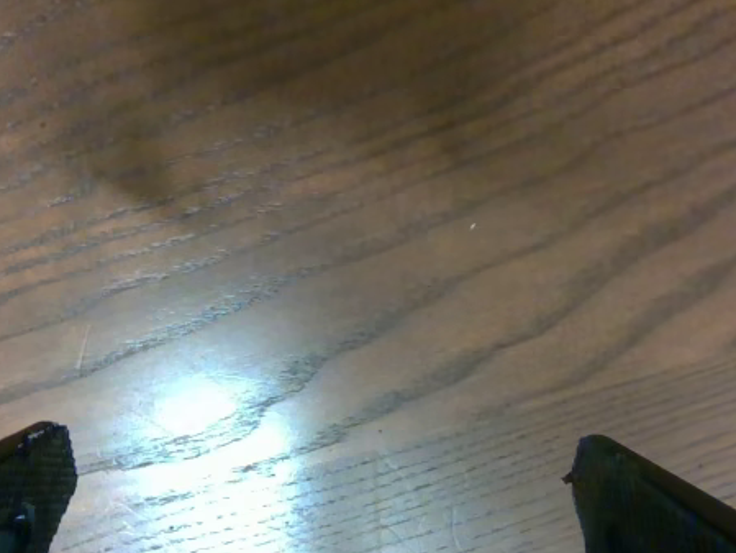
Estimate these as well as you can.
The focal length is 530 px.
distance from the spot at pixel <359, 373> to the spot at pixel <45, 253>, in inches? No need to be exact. 4 inches
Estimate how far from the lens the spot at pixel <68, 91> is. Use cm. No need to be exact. 13 centimetres
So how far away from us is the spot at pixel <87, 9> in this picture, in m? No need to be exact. 0.13 metres
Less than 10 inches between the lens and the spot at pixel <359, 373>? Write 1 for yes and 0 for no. 1
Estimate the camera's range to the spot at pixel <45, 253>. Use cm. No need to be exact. 14 centimetres
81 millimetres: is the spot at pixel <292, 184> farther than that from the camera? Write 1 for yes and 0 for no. 1
